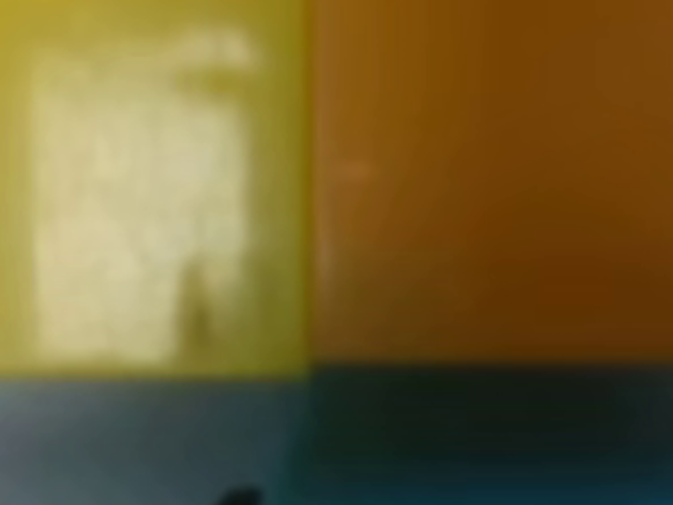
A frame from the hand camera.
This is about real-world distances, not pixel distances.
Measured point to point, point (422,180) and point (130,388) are 0.05 metres apart.
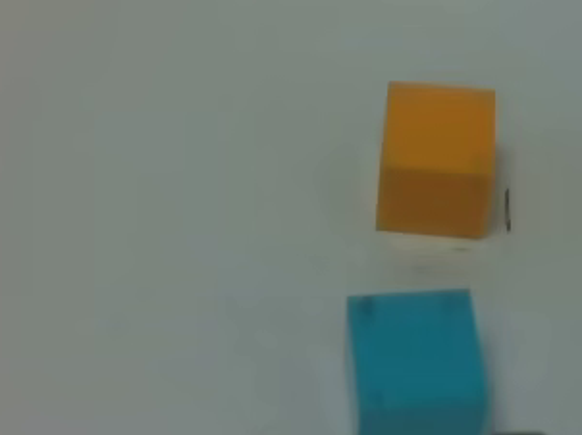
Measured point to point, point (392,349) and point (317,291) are 0.06 metres apart.
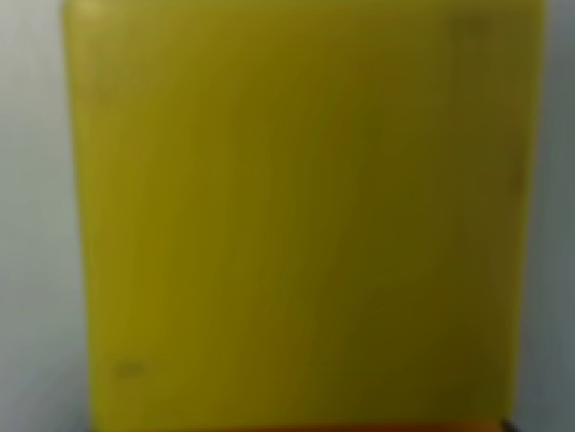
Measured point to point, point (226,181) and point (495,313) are 0.03 metres apart.
